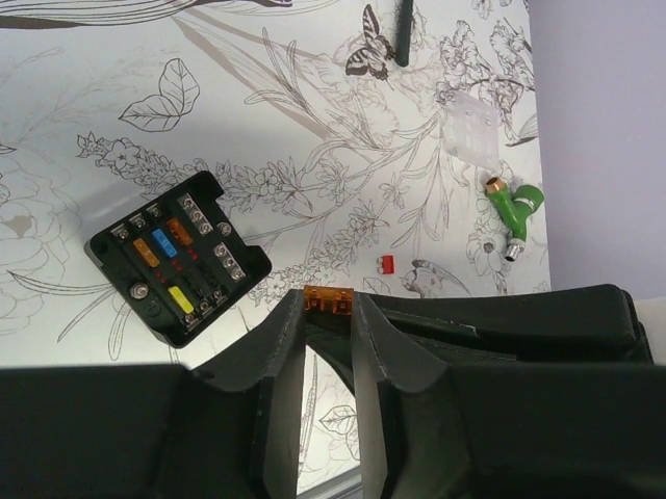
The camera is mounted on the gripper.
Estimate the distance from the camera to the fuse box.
Around 26.1 cm

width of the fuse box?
Around 8.5 cm

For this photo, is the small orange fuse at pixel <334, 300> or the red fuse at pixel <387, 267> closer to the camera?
The small orange fuse

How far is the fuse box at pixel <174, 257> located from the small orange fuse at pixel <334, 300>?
Around 15.1 cm

